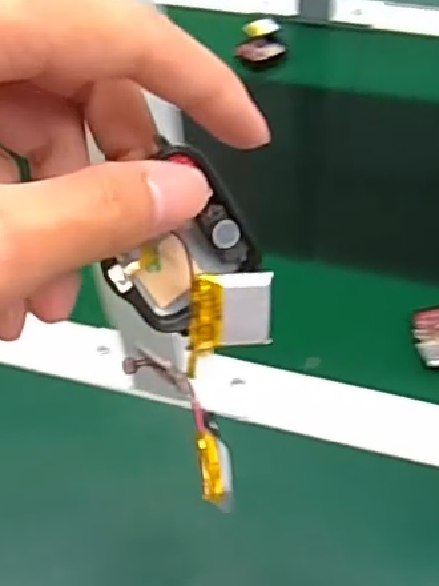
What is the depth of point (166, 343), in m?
0.20
